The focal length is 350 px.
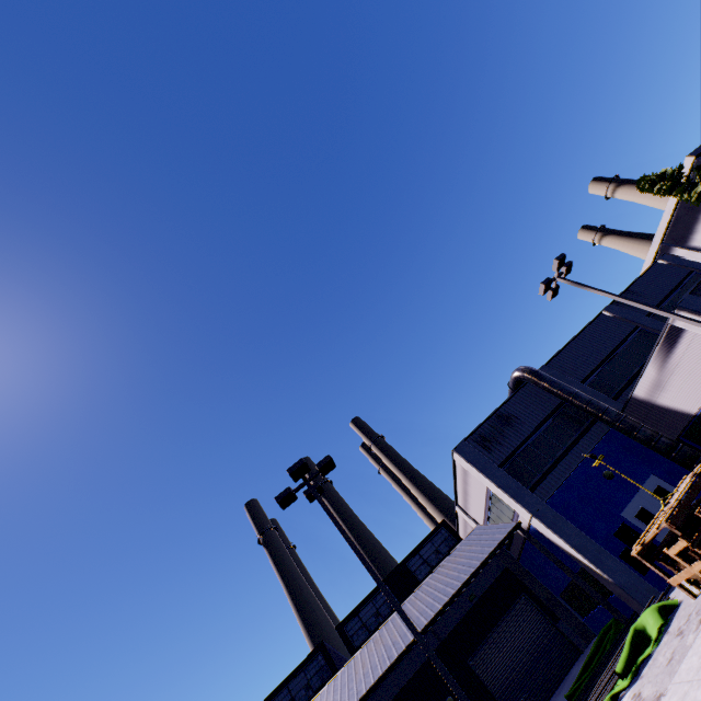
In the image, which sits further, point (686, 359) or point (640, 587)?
point (686, 359)

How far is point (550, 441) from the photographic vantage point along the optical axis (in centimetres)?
2003

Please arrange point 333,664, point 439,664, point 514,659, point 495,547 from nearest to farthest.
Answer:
point 439,664
point 495,547
point 514,659
point 333,664

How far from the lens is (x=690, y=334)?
48.5 feet

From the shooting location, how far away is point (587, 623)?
1978cm

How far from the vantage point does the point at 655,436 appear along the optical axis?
695 inches

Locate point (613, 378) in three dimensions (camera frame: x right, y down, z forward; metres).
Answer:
(16.50, 1.75, 21.95)

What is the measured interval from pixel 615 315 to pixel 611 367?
490cm

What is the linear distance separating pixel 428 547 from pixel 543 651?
897 cm

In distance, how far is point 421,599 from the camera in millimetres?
20062

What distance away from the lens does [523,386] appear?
74.6 feet

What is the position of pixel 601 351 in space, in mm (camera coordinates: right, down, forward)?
(16809, 37, 23438)

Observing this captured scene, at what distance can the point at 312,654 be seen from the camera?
78.0 ft

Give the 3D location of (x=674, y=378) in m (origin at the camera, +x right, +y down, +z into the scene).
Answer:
(15.11, 1.30, 16.36)

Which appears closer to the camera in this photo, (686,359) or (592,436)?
(686,359)

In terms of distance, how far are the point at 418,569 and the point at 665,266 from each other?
30243 millimetres

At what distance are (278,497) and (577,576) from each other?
48.8 ft

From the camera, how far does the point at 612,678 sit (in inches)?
479

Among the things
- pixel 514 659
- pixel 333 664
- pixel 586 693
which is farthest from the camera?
pixel 333 664

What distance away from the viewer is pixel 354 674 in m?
18.2

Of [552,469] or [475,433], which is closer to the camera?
[552,469]

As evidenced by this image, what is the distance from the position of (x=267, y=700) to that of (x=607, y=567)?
73.4 ft

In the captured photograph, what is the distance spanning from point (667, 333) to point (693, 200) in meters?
19.0
